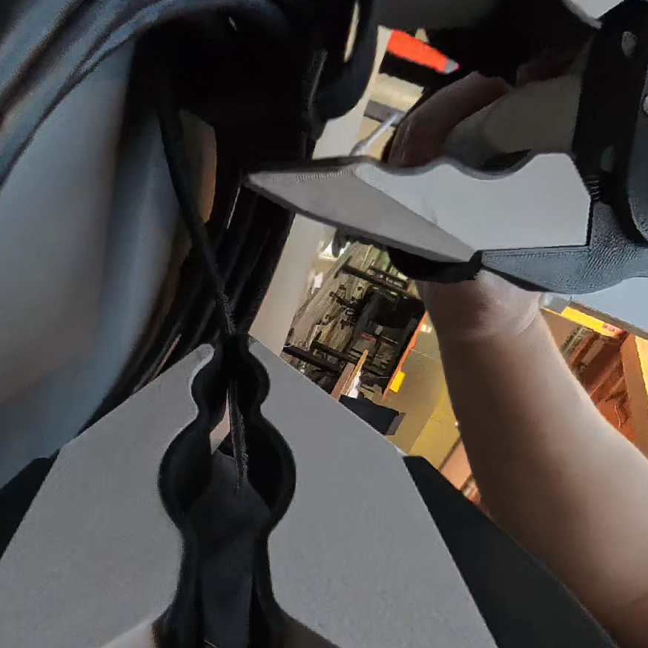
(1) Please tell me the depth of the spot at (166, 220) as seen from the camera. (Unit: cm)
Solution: That's 18 centimeters.
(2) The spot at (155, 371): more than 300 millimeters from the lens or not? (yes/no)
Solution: No
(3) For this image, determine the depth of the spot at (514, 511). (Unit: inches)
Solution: Somewhere near 14 inches.
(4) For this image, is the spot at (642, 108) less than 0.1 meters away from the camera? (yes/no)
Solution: No
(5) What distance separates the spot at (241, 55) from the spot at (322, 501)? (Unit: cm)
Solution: Approximately 10 centimeters.
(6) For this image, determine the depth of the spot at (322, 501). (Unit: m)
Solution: Roughly 0.09 meters from the viewpoint.
